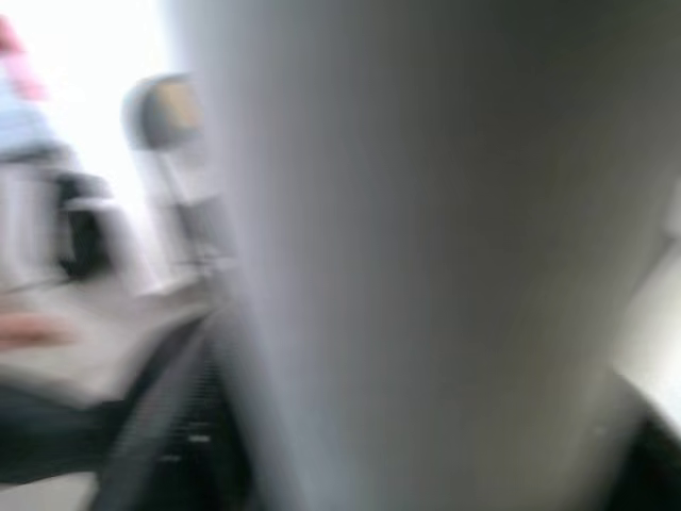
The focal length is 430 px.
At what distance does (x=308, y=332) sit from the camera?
6.5 centimetres

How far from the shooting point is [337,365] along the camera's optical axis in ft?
0.22

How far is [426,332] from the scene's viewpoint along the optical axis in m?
0.06

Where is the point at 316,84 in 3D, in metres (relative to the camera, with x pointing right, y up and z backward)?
(-0.003, 0.020, -0.050)

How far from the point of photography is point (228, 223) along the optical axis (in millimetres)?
61

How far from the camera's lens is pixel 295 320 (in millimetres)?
64

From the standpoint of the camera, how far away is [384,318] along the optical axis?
6.3 cm

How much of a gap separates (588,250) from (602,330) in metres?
0.01

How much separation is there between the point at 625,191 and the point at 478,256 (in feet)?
0.07

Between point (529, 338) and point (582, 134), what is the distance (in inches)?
1.19

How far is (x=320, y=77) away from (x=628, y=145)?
42 millimetres

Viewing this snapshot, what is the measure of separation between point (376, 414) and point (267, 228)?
3.7 cm

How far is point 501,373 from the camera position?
6.8 cm

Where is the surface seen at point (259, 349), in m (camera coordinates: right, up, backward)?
(-0.013, -0.014, -0.065)

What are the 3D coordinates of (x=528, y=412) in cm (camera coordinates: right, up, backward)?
(3.2, -2.7, -7.3)

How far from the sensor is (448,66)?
48 millimetres

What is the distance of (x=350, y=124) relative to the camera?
0.166 ft

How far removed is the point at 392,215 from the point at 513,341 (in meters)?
0.03
